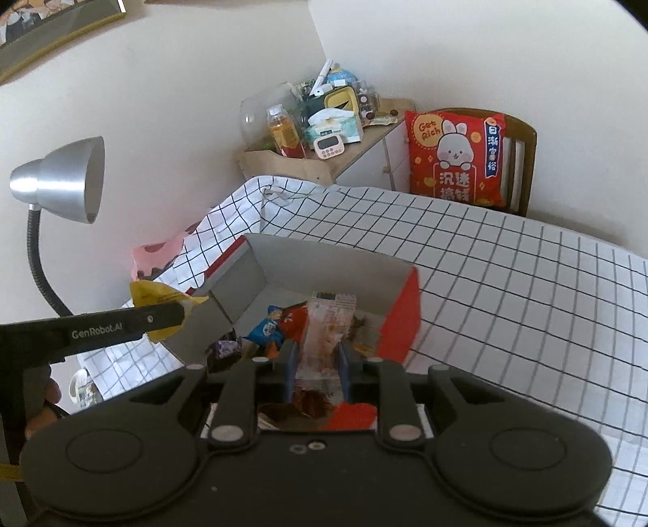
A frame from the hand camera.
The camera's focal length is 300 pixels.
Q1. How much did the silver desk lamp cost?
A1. The photo can't show what the lamp cost.

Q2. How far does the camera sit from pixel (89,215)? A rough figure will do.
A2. 34 cm

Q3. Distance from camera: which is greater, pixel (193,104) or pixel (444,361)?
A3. pixel (193,104)

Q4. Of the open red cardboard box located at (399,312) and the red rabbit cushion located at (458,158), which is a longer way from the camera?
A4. the red rabbit cushion

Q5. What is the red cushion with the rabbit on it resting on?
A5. A wooden chair

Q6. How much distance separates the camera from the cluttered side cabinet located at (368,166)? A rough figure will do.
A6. 81 cm

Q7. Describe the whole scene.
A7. A black gripper reaches over a table covered with a white and black checked cloth, where an open box holds some packaged items. A silver lamp stands to the left, and behind the table are a cluttered side cabinet and a chair with a red rabbit cushion. The walls are plain and white, with part of a framed picture at the top left.

